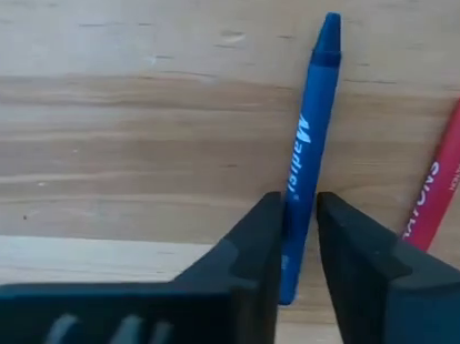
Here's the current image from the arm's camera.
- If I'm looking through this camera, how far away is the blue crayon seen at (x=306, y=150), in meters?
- ~0.096 meters.
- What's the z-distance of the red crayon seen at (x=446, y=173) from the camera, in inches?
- ~3.8 inches.
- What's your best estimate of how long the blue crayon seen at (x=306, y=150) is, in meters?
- ~0.084 meters.
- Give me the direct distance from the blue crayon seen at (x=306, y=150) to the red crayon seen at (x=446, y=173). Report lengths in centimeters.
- ~3.9 centimeters.
